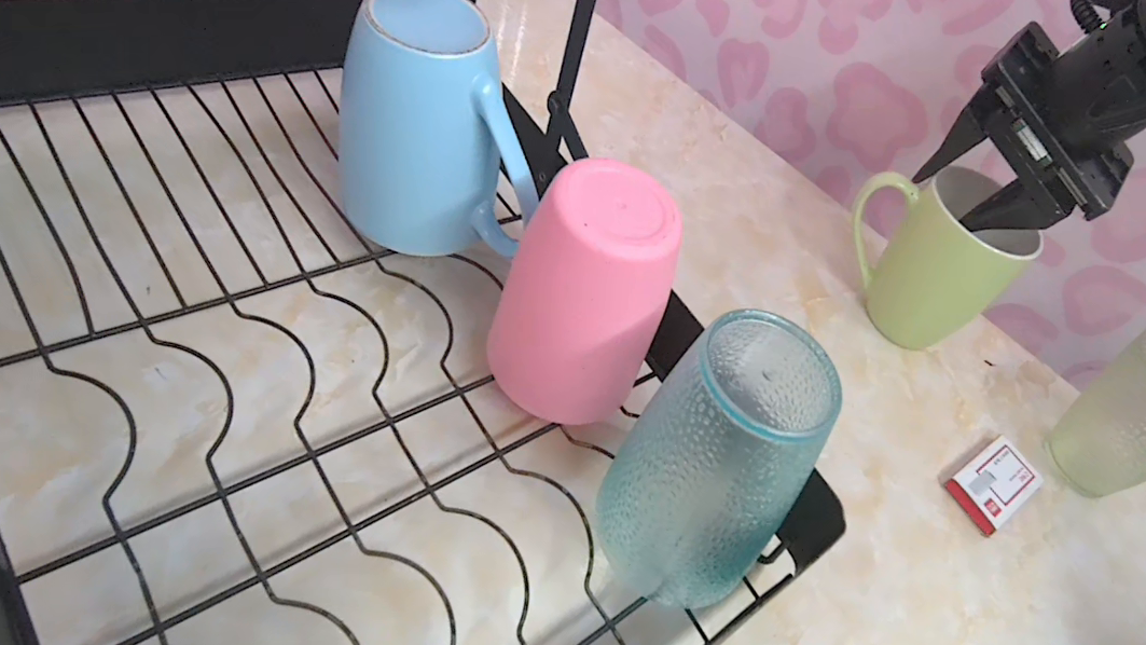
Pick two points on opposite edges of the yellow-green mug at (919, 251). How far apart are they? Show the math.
Real size ≈ 11.5 cm
Endpoints: (866, 299), (995, 184)
Apparent size = sqrt((995 - 866)^2 + (299 - 184)^2) = 173 px
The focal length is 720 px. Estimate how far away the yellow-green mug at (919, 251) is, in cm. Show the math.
Distance = focal length * real size / apparent size = 720 * 11.5 / 173 = 47.9 cm
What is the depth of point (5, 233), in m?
0.324
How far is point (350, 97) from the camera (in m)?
0.344
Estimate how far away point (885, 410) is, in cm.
48.9
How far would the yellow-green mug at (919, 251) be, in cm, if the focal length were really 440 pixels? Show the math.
Distance = focal length * real size / apparent size = 440 * 11.5 / 173 = 29.2 cm
